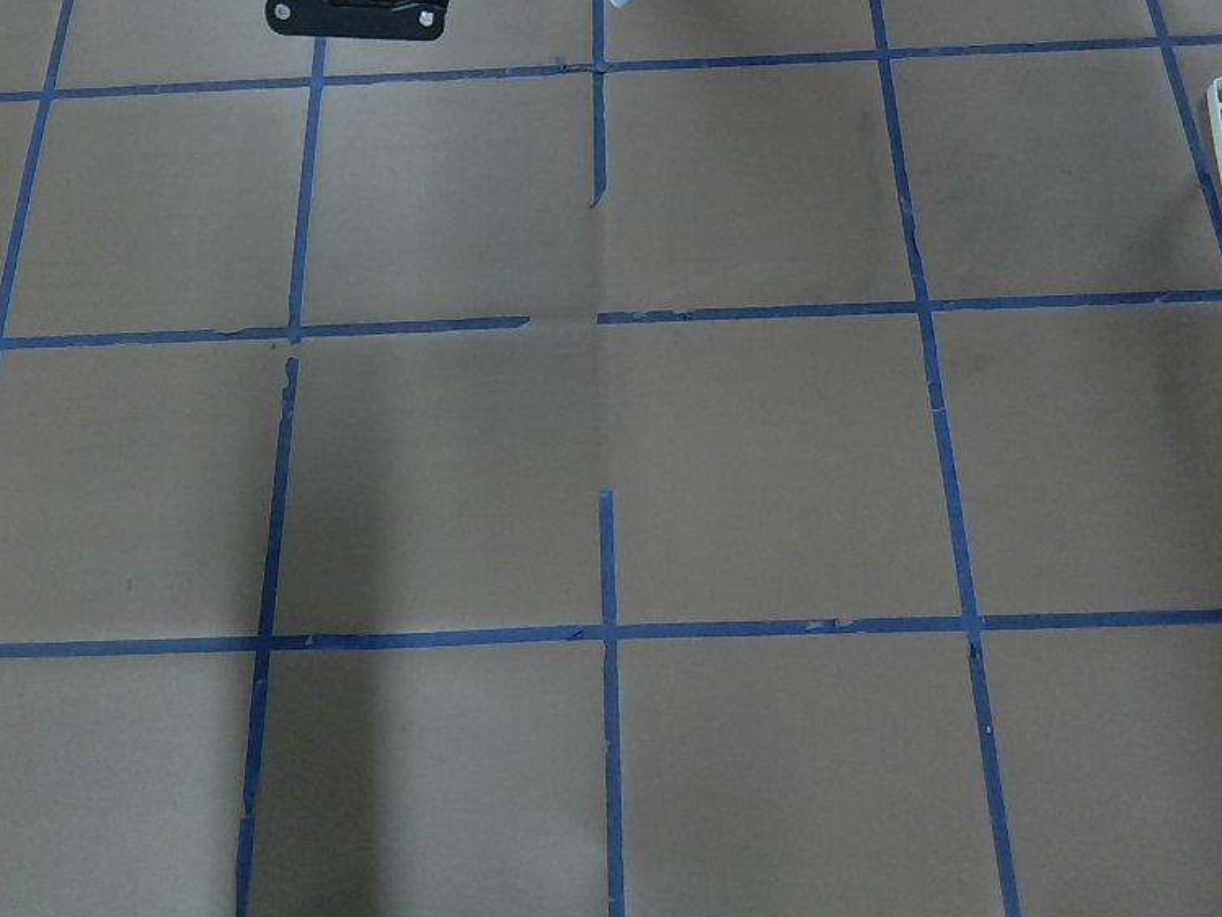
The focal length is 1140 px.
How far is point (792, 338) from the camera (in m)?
0.867
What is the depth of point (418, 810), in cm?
74.5
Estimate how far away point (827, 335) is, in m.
0.867
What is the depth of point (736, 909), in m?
0.710
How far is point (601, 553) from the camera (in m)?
0.806
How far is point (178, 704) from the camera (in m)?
0.779
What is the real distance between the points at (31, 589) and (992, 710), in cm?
67.4
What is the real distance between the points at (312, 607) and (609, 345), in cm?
28.8
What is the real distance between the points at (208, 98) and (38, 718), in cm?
51.8
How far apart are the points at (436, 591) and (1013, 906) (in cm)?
41.9
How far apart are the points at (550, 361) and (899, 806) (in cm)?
38.8
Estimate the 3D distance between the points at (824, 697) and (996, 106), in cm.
50.4
